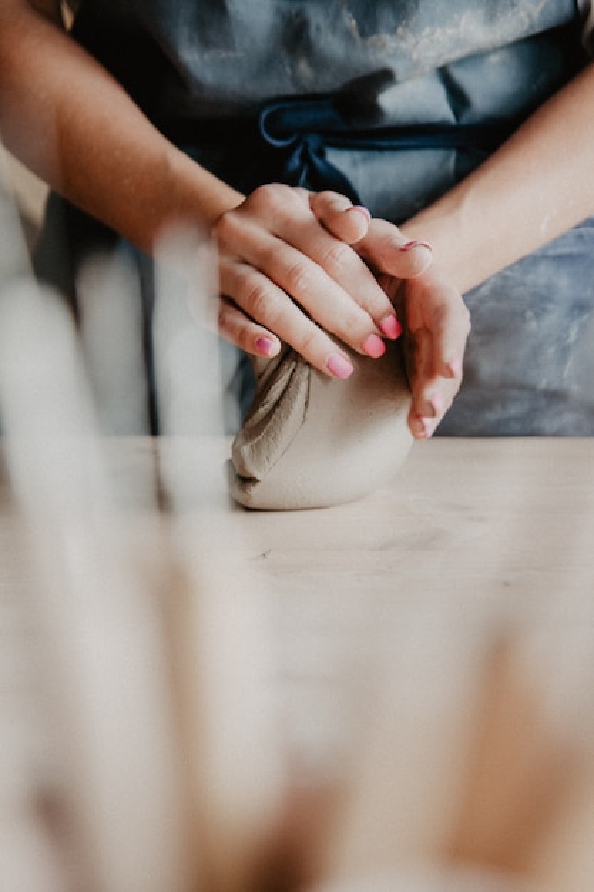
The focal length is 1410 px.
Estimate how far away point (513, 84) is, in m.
1.124
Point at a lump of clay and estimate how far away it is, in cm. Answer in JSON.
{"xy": [321, 432], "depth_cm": 97.2}
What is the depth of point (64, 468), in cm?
113.3
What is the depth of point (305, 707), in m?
0.803
